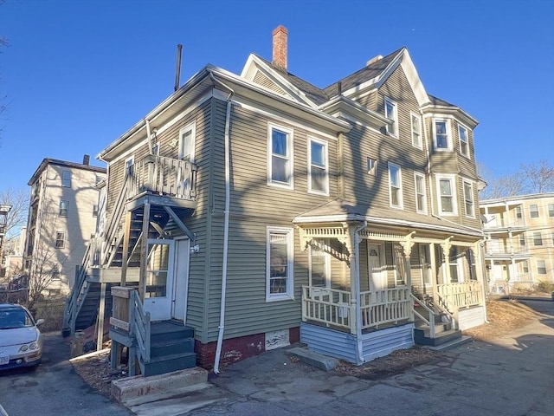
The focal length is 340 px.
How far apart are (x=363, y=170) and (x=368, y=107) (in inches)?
117

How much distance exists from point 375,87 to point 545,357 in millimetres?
10722

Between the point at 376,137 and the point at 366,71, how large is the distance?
15.0ft

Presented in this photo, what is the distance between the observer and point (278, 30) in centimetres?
1614

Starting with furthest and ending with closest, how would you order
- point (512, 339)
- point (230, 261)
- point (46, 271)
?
point (46, 271) > point (512, 339) > point (230, 261)

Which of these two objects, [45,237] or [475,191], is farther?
[45,237]

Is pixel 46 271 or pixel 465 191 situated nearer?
pixel 465 191

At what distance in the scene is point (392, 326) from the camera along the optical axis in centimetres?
985

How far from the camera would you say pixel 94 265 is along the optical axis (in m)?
11.1

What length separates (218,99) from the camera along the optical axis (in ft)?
29.6

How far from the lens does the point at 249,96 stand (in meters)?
9.54

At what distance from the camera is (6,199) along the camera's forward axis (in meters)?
45.7

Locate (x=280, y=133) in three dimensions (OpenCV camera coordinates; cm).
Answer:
(12, -228, 1055)

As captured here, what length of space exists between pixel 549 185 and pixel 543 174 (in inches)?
67.3

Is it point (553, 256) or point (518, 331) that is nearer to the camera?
point (518, 331)

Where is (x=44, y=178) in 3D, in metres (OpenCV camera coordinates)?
(-19.22, -2.40, 28.31)

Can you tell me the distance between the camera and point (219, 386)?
7121 millimetres

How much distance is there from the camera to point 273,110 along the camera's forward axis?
33.6 feet

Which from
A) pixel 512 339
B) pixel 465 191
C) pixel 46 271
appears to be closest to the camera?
pixel 512 339

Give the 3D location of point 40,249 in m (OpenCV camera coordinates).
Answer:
(-18.28, 3.17, 26.44)

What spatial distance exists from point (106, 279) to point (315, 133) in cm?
793

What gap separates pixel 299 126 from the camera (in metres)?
11.0

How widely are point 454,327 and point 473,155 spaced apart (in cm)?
1043
